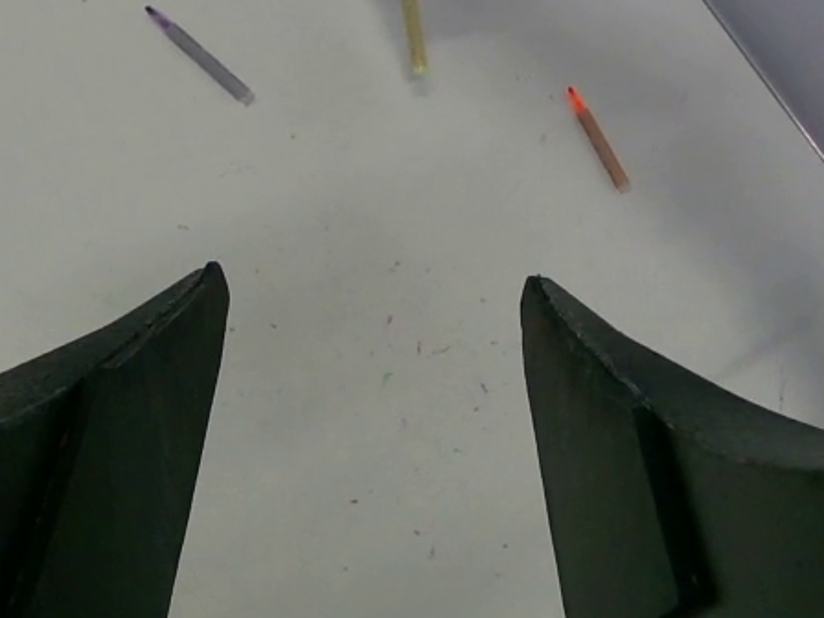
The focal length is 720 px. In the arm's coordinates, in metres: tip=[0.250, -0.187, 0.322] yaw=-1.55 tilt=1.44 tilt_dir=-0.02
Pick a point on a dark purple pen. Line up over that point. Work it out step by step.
Dark purple pen: pixel (179, 37)
Spot straight below the gripper: (208, 507)
Offset right in the image ≈ -0.071 m
Offset up in the image ≈ 0.316 m
Image right, in the arm's axes = (cos(yaw), sin(yaw)) = (cos(-1.55), sin(-1.55)) = (0.021, -1.000)
Image up, in the arm's axes = (-sin(yaw), cos(yaw)) = (1.000, 0.021)
Move = offset right · image right + offset up · image up = -0.071 · (0.021, -1.000) + 0.316 · (1.000, 0.021) = (0.315, 0.078) m
Target = tip + move = (0.250, -0.187) + (0.315, 0.078) = (0.565, -0.109) m
Distance to move = √(0.315² + 0.078²) = 0.325 m
Lined up already (within 0.02 m)? 0.325 ≥ 0.02, so no
